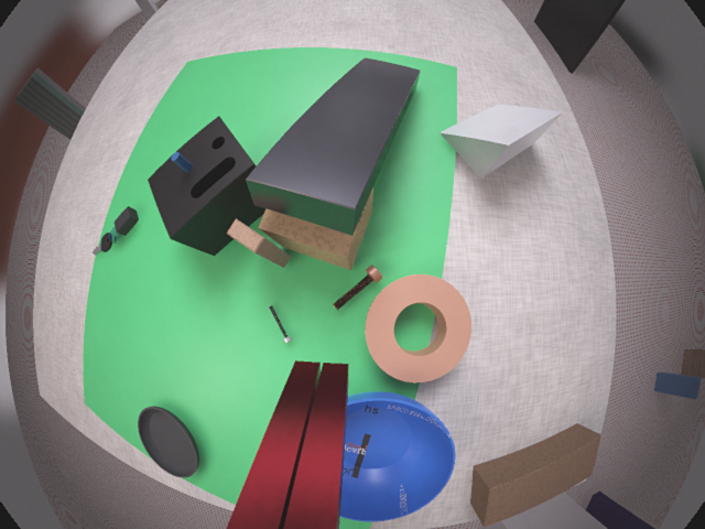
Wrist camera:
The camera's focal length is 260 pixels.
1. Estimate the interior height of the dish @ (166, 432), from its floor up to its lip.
0.9 centimeters
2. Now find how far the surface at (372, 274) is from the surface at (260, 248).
6.9 centimeters
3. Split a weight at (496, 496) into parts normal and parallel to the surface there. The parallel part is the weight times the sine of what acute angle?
0°
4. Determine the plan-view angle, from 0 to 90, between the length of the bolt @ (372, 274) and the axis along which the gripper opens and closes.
42°
